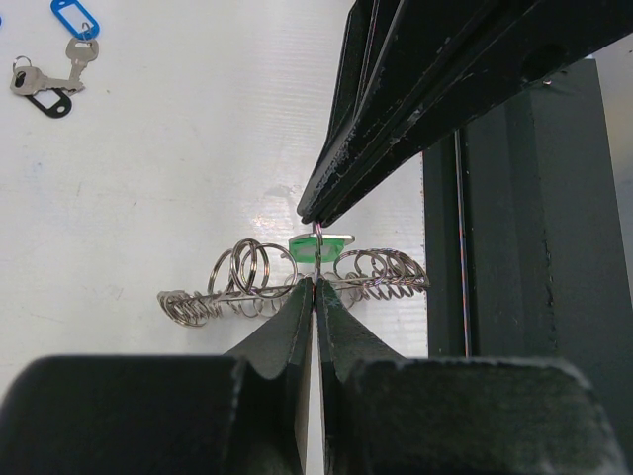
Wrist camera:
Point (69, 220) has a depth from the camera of 285 millimetres.
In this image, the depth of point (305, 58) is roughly 333 millimetres.
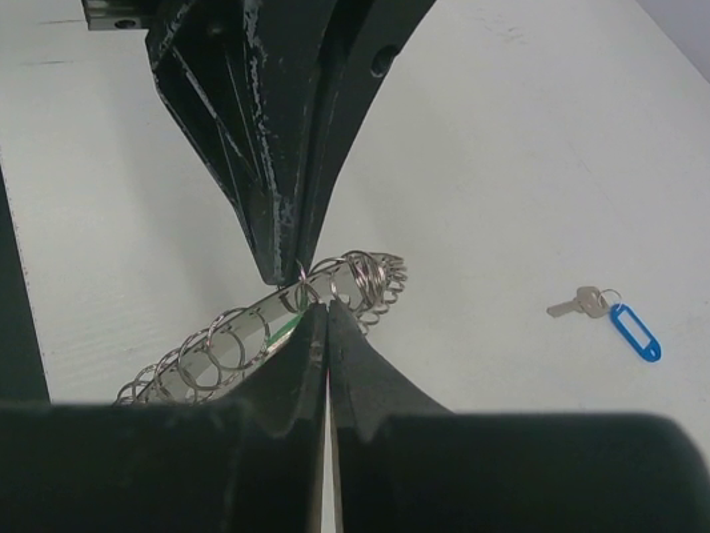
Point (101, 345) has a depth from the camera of 283 millimetres.
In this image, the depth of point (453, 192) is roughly 409 millimetres.
